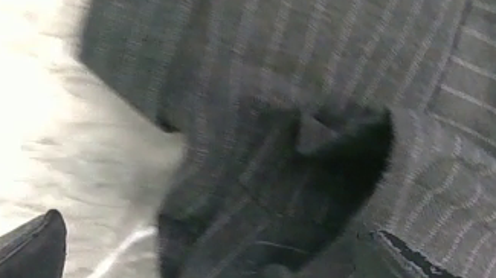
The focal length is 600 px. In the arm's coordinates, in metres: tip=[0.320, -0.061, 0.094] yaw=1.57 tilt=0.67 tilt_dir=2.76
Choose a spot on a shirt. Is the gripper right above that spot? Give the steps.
Shirt: at (478, 20)
Going straight down, the gripper lands at: (157, 153)
Offset right in the image ~ 0.119 m
Offset up in the image ~ 0.049 m
Image right, in the arm's axes = (cos(yaw), sin(yaw)) = (cos(1.57), sin(1.57)) = (0.001, 1.000)
Image up, in the arm's axes = (-sin(yaw), cos(yaw)) = (-1.000, 0.001)
Move = offset right * image right + offset up * image up = 0.119 * (0.001, 1.000) + 0.049 * (-1.000, 0.001) = (-0.049, 0.119) m
Target = tip + move = (0.320, -0.061) + (-0.049, 0.119) = (0.271, 0.058) m
Length of the move = sqrt((-0.049)**2 + 0.119**2) = 0.129 m
Lined up (within 0.02 m)? 0.129 >= 0.02, so no
